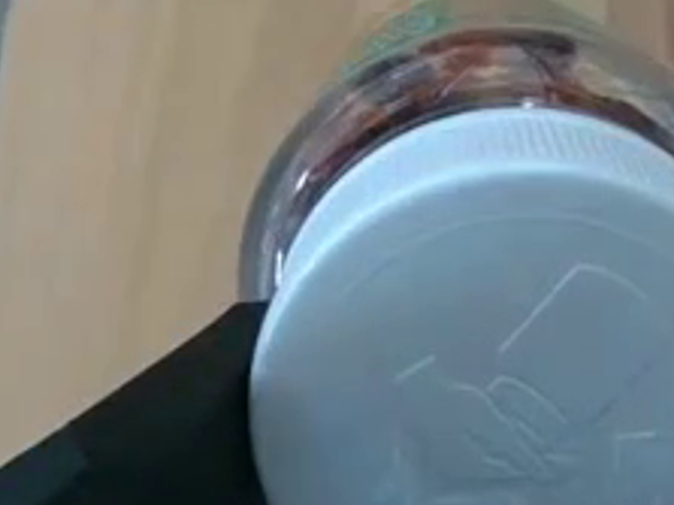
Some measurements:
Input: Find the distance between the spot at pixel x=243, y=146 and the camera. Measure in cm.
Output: 29.8 centimetres.
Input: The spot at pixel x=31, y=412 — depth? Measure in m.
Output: 0.305 metres.
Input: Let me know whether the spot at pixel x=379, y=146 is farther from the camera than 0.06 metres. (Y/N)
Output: Y.
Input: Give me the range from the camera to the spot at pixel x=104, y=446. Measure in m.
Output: 0.075 metres.
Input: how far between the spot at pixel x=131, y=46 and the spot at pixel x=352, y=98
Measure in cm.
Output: 21.9 centimetres.
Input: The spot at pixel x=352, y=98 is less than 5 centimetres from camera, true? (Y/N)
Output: N.
